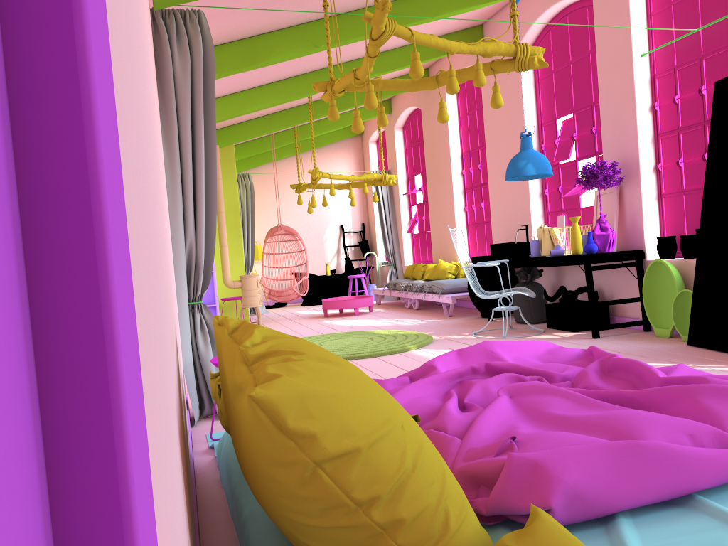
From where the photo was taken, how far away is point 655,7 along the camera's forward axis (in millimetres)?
6159

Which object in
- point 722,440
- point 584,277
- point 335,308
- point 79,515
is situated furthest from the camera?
point 335,308

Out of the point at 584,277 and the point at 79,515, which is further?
the point at 584,277

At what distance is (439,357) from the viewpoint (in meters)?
3.02

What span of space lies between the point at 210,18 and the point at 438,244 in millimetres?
6662

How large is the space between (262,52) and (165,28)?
197cm

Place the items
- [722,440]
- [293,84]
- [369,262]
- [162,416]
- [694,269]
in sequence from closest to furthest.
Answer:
[162,416] → [722,440] → [694,269] → [293,84] → [369,262]

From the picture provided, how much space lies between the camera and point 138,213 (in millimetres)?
467

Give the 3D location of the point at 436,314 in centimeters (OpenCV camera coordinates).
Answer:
(109, 52, 956)

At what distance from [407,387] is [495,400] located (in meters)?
0.40

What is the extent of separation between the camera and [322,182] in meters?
14.7

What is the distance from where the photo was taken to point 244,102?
317 inches

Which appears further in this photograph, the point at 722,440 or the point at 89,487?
the point at 722,440

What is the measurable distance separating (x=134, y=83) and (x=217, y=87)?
289 inches

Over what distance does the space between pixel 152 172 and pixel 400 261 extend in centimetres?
1219

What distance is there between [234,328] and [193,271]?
2482mm

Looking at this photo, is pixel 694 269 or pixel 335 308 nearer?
pixel 694 269

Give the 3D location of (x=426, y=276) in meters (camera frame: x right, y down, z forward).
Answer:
(1.03, -0.07, 10.47)

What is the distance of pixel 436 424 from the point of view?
2136 mm

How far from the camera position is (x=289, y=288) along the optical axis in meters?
10.4

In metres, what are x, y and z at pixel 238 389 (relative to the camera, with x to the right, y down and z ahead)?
(-0.28, 0.25, 1.43)

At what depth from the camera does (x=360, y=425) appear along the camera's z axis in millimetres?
1300

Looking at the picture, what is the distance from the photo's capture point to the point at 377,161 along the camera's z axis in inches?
576
